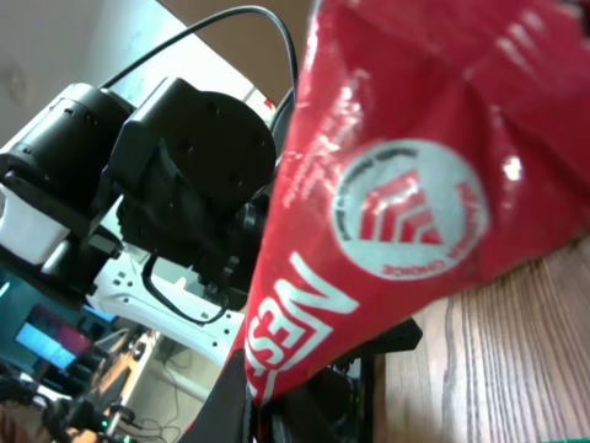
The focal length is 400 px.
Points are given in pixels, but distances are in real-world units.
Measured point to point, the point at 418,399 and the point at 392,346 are 22.2 cm apart.
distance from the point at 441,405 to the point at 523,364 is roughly 9.1 cm
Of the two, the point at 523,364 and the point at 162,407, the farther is the point at 162,407.
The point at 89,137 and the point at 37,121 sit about 3.2 cm from each other.
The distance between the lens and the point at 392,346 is 27.4 cm.
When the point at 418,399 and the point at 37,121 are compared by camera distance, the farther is the point at 418,399.
